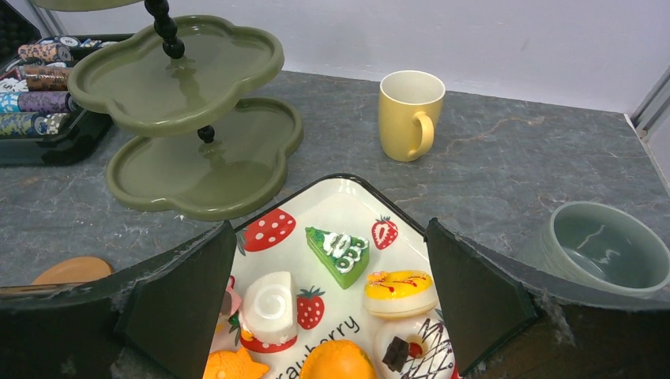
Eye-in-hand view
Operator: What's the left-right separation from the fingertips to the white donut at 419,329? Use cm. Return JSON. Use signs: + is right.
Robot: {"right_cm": 7.5}
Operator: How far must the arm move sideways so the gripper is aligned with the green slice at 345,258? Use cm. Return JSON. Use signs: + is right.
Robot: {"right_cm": 1.3}
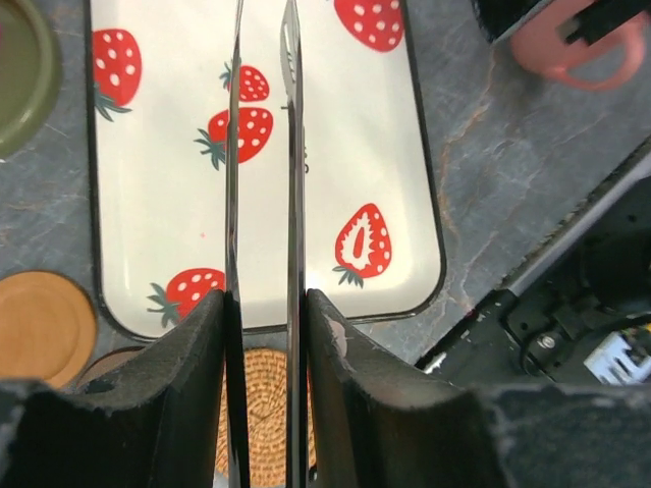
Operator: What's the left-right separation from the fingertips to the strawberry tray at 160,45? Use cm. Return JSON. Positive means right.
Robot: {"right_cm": -8.7}
